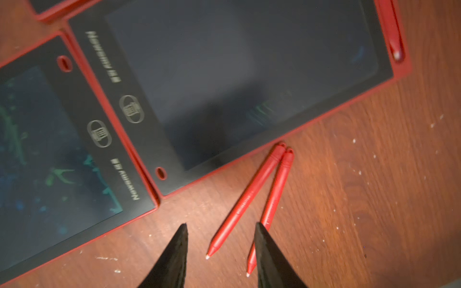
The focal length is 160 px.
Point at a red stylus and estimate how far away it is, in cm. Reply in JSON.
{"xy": [272, 160], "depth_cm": 13.4}
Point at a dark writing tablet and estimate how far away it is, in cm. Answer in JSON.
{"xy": [74, 190], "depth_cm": 13.1}
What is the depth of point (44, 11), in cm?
11.1
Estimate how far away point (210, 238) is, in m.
0.145
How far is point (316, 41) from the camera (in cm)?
12.4
